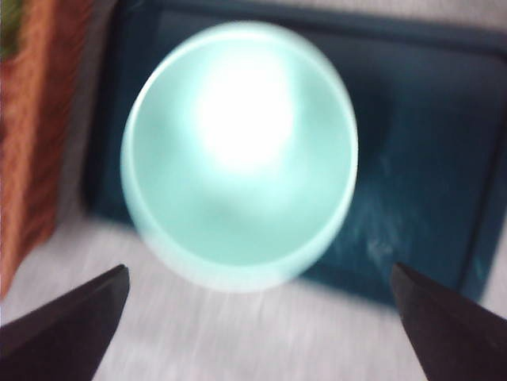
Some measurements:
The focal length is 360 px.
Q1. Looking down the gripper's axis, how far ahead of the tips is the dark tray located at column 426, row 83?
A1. Estimated 10 cm.

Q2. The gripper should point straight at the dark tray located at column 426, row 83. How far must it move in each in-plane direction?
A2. Shift it 9 cm right and 5 cm up.

